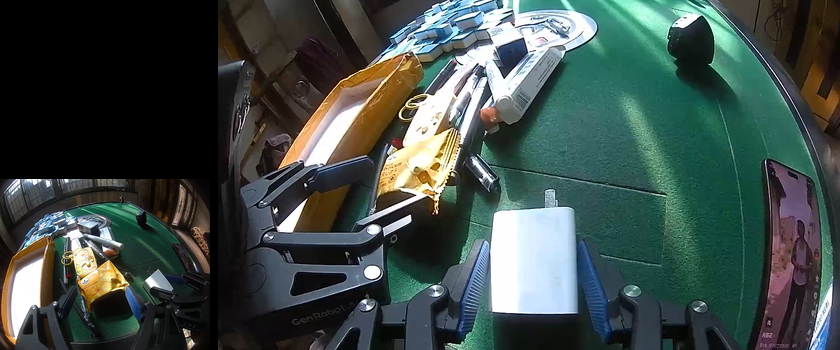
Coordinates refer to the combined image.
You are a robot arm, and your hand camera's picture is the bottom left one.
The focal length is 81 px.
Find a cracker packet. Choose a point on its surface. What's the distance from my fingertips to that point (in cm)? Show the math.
Where the fingertips would meet: at (100, 286), depth: about 13.1 cm
Cracker packet: at (101, 283), depth: about 12.4 cm
Ahead = object depth - fingertip depth = 12.4 - 13.1 = -0.7 cm
Right of the fingertips: about 0.2 cm
Down from the fingertips: about -0.8 cm
Straight-line distance = sqrt(ahead^2 + right^2 + down^2) = sqrt((-0.7)^2 + 0.2^2 + (-0.8)^2) = 1.1 cm
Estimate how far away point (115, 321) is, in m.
0.116
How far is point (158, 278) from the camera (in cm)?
12.7
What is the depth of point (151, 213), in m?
0.372
